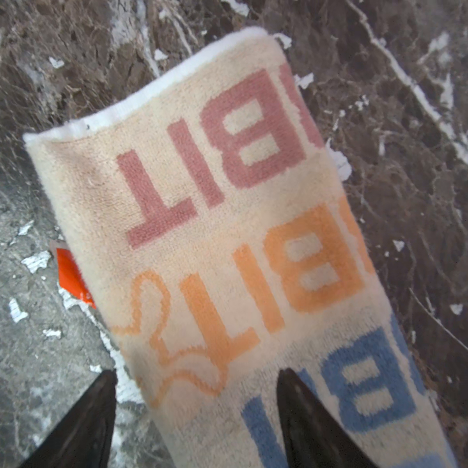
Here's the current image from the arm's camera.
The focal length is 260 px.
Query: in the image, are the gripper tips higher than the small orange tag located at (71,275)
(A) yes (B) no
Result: B
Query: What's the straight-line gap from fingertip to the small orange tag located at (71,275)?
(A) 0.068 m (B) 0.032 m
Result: A
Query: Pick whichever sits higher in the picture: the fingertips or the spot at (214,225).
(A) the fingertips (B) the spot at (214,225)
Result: B
